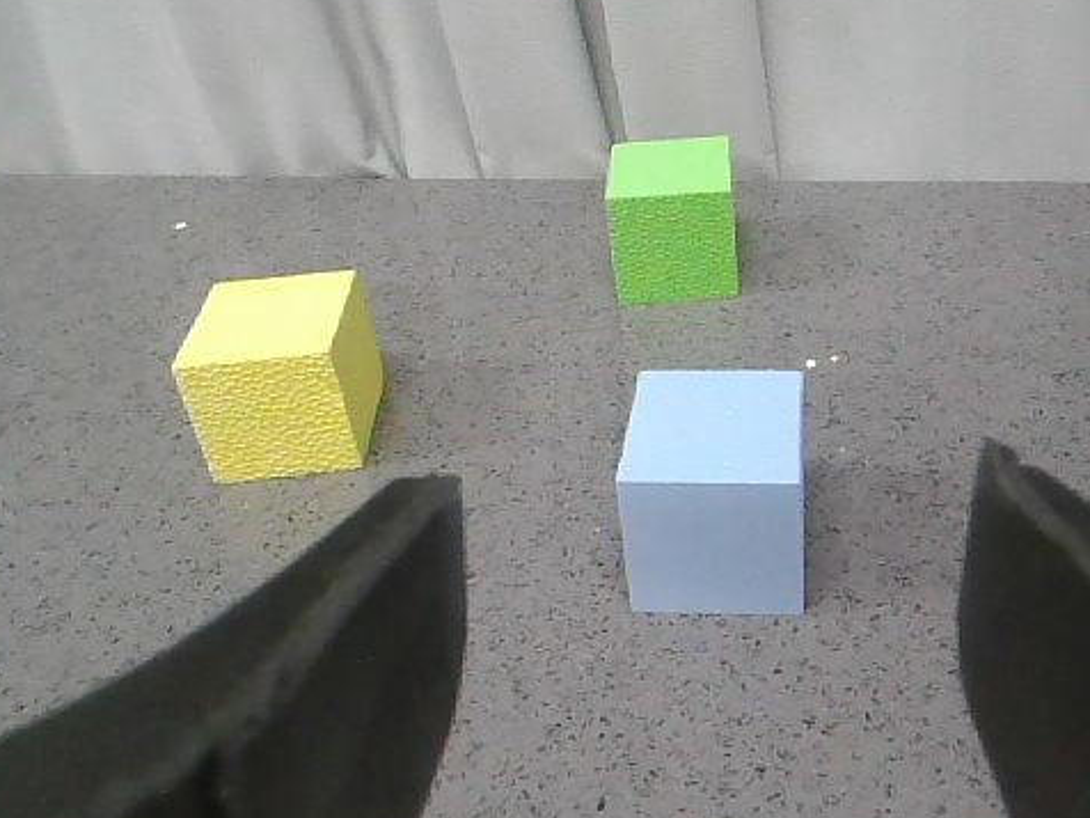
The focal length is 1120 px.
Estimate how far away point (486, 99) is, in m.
0.661
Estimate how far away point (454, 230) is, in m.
0.637
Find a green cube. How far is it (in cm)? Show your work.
Position in the image: (672, 207)
Edge pixels: (666, 142), (677, 299)
Apparent size = √((677 − 666)² + (299 − 142)²) = 157 px
Real size ≈ 8.0 cm
Depth = focal length × real size ÷ apparent size = 1120 × 8.0 ÷ 157 = 57.1 cm
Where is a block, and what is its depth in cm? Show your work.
Position in the image: (713, 445)
Edge pixels: (709, 372), (709, 612)
Apparent size = 612 − 372 = 240 px
Real size ≈ 8.3 cm
Depth = focal length × real size ÷ apparent size = 1120 × 8.3 ÷ 240 = 38.7 cm
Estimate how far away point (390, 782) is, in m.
0.091
